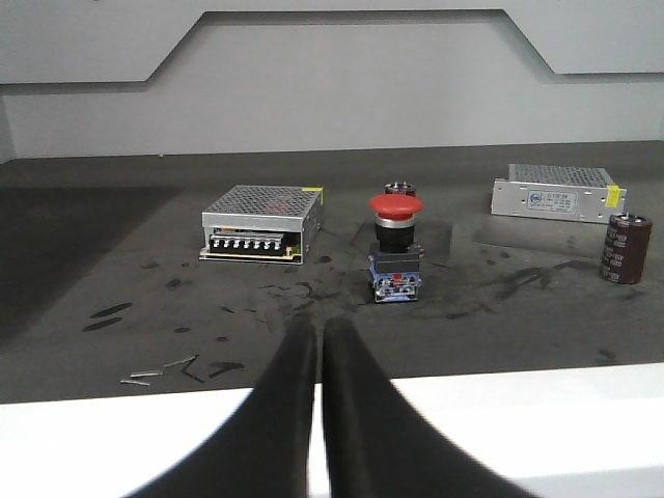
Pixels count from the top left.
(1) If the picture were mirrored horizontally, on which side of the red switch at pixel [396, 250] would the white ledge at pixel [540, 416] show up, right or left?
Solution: left
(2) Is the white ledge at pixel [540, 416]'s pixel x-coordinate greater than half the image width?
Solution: yes
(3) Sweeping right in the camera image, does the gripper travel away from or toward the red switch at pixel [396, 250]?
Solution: toward
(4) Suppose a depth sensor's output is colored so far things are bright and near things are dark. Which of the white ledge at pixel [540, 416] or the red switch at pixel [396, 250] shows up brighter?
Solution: the red switch
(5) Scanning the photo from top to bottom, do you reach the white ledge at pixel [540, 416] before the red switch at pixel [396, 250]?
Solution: no
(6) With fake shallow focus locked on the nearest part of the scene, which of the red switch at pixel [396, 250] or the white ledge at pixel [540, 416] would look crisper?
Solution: the white ledge
